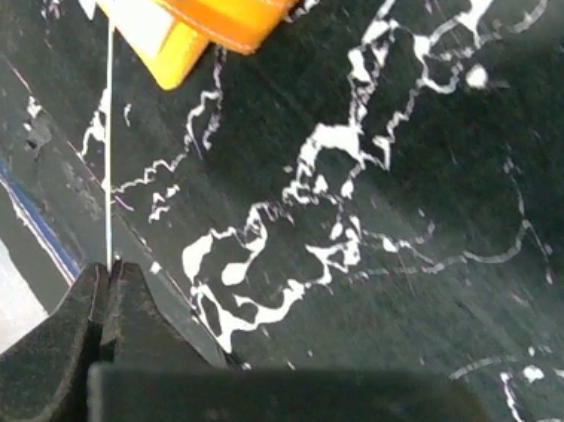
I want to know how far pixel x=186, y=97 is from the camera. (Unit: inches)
In camera coordinates, pixel x=186, y=97 has a depth of 8.2 inches.
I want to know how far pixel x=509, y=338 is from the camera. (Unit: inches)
In camera coordinates, pixel x=509, y=338 has a depth of 6.7 inches.
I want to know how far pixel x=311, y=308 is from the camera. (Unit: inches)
In camera coordinates, pixel x=311, y=308 has a depth of 8.3 inches.
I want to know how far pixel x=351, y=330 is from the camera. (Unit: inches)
In camera coordinates, pixel x=351, y=330 has a depth of 8.0 inches.
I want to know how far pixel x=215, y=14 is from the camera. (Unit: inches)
In camera coordinates, pixel x=215, y=14 has a depth of 6.1 inches.
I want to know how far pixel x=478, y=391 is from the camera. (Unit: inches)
In camera coordinates, pixel x=478, y=391 has a depth of 7.2 inches.
